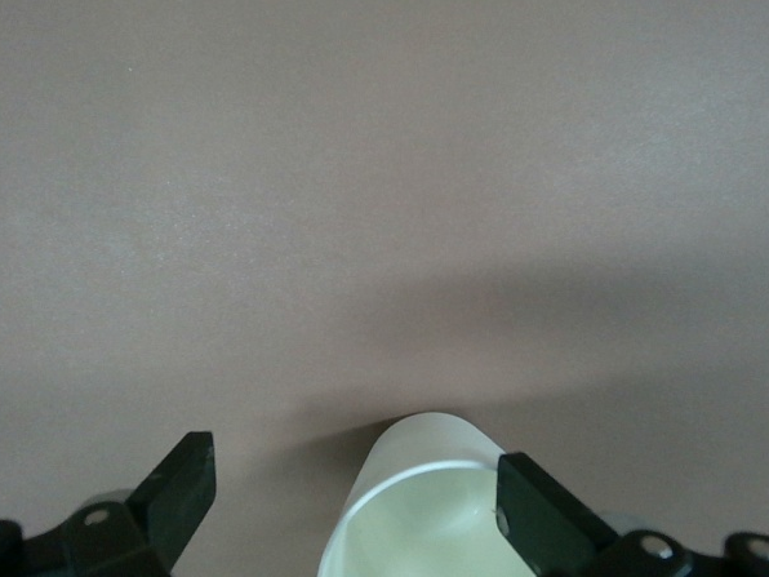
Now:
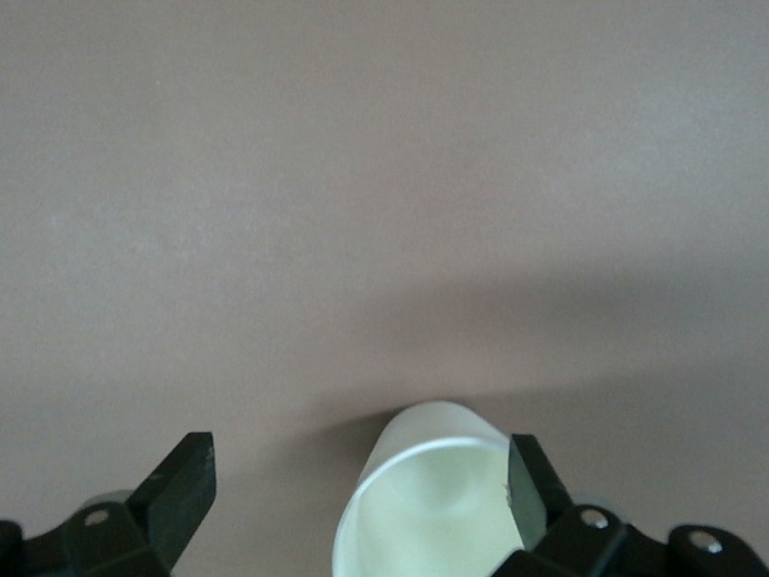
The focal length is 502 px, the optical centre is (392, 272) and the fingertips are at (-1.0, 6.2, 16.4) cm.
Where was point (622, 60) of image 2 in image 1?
[630, 45]
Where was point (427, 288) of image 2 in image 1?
[421, 290]
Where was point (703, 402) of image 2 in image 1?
[717, 410]
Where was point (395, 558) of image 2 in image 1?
out of view
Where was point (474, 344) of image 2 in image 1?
[472, 349]
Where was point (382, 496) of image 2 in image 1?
[373, 520]
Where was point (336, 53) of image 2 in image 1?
[322, 39]
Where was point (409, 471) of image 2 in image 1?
[402, 494]
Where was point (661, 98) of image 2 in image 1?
[672, 86]
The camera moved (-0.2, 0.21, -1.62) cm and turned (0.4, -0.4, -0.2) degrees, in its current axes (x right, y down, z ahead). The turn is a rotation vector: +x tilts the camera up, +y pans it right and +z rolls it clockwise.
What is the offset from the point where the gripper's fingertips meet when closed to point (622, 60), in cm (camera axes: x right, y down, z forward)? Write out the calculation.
Same point in image 1: (630, 45)
Lens distortion: small
With the camera's turn undone = (630, 45) rotated by (-0.4, 0.4, 0.2) degrees = (634, 49)
Disparity in x = 634 - 622 = 12 px
Pixels from centre = 634 - 392 = 242 px
Depth = (focal length * move right - pixels from centre * move ahead) / disparity = (502 * (-0.2) - 242 * (-1.62)) / 12 = (-100.4 - (-392.04)) / 12 = 291.64 / 12 = 24.3 cm
Right of the camera ≈ 11.3 cm
Down from the camera ≈ -10.4 cm
From the fingertips = (right, down, depth) - fingertips = (11.3, -10.4, 24.3) - (-1.0, 6.2, 16.4) = (12.3, -16.6, 7.9) cm
Between the fingers? no
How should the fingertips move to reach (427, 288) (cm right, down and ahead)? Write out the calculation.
Same point in image 1: (421, 290)
Lens distortion: small
With the camera's turn undone = (421, 290) rotated by (-0.4, 0.4, 0.2) degrees = (424, 294)
Disparity in y = 294 - 288 = 6 px, too small to triangulate
Depth by eye ≈ 23.3 cm
Right of the camera = (x - centre x) * depth / focal length = (427 - 392) * 23.3 / 502 = 1.6 cm
Down from the camera = (y - centre y) * depth / focal length = (288 - 272) * 23.3 / 502 = 0.7 cm
From the fingertips = (right, down, depth) - fingertips = (1.6, 0.7, 23.3) - (-1.0, 6.2, 16.4) = (2.6, -5.5, 6.9) cm
Between the fingers? no
